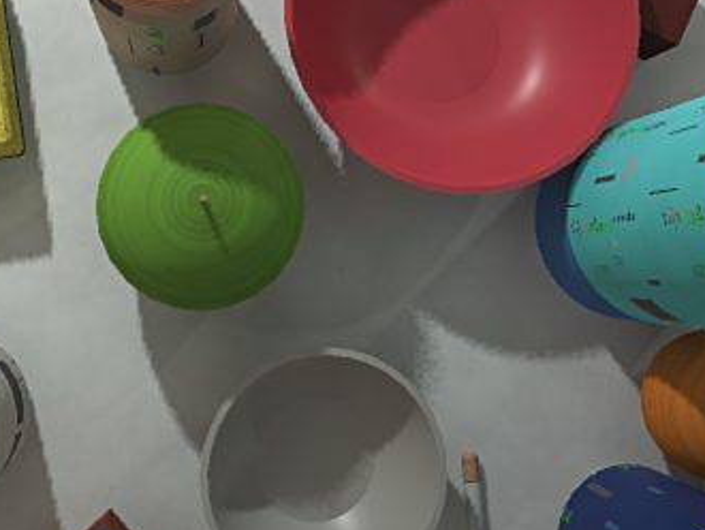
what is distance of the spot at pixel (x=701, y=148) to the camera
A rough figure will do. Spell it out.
thirty-one centimetres
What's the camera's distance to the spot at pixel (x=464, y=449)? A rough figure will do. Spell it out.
forty-five centimetres
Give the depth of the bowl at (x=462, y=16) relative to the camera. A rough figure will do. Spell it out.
forty-five centimetres
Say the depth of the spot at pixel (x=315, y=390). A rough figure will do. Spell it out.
forty-four centimetres
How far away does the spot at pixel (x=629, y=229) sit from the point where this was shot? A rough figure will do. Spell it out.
thirty-six centimetres
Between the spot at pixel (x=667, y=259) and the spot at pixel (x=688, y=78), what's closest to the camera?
the spot at pixel (x=667, y=259)
